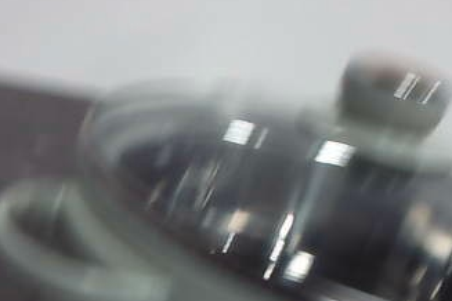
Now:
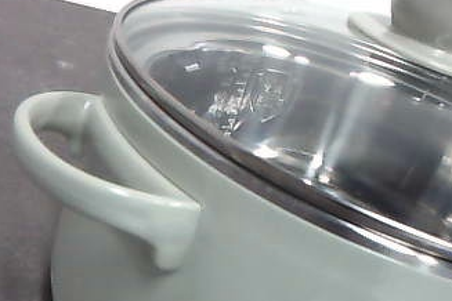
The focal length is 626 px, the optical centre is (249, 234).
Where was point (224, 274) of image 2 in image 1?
out of view
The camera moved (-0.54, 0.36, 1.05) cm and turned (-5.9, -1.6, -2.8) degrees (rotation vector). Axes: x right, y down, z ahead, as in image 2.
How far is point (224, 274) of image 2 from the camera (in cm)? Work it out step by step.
In image 1: out of view, so can't triangulate
Depth ≈ 19.2 cm
